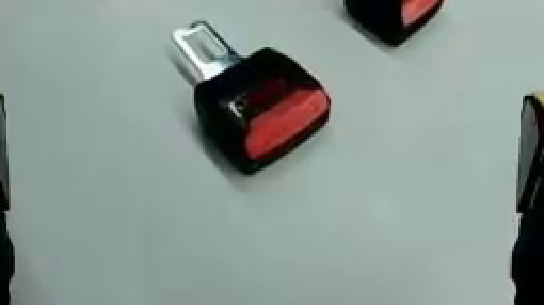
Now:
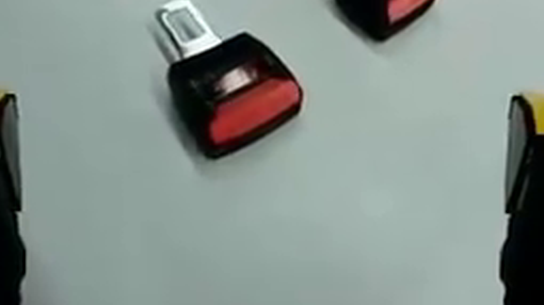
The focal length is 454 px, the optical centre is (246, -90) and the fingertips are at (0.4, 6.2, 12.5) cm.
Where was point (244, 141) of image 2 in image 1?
[276, 155]
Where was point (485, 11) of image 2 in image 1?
[491, 10]
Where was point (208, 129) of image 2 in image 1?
[242, 145]
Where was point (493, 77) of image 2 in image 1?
[506, 73]
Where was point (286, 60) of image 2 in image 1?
[313, 71]
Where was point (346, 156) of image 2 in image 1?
[376, 160]
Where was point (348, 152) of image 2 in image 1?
[377, 156]
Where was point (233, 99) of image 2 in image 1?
[265, 113]
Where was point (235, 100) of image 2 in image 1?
[266, 114]
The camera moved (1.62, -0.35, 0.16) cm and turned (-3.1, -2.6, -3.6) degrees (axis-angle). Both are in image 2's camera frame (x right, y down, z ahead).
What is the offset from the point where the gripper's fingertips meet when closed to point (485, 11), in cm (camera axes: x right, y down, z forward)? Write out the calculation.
In image 1: (491, 10)
Lens distortion: too large to triangulate
Estimated depth ~ 26.7 cm
Right of the camera ~ 15.9 cm
Down from the camera ~ 6.7 cm
From the fingertips = (right, down, depth) - fingertips = (15.9, 6.7, 26.7) - (0.4, 6.2, 12.5) = (15.5, 0.5, 14.2) cm
Between the fingers? no
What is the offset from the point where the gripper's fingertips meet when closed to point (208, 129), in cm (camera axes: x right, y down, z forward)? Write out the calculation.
In image 1: (242, 145)
Lens distortion: significant, but it mostly cancels in the depth
Corrected for the turn = (242, 145) rotated by (3.1, 2.6, 3.6) degrees = (249, 115)
Parallax in x = 249 - 208 = 41 px
Pixels from centre = 249 - 246 = 3 px
Depth = (focal length * move right - pixels from centre * move ahead) / parallax = (454 * 1.62 - 3 * 0.16) / 41 = (735.48 - 0.48) / 41 = 735 / 41 = 17.9 cm
Right of the camera ~ -1.7 cm
Down from the camera ~ 9.4 cm
From the fingertips = (right, down, depth) - fingertips = (-1.7, 9.4, 17.9) - (0.4, 6.2, 12.5) = (-2.1, 3.2, 5.4) cm
Between the fingers? no
